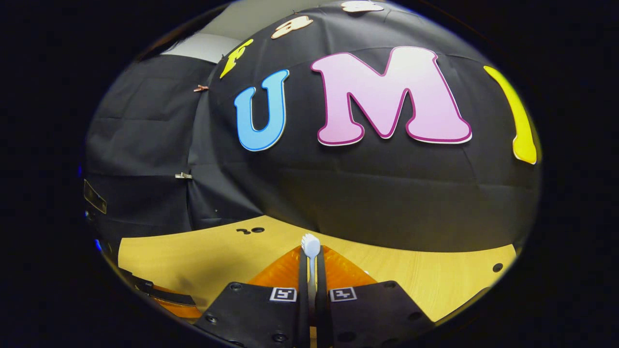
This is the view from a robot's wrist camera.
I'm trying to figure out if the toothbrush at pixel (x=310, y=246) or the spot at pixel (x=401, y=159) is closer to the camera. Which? toothbrush at pixel (x=310, y=246)
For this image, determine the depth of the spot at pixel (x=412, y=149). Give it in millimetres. 254
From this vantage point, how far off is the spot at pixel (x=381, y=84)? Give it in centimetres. 25.1
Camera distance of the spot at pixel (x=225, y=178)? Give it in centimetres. 76.0
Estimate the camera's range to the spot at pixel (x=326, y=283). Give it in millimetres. 78
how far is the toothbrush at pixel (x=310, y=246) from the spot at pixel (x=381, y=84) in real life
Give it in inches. 14.1
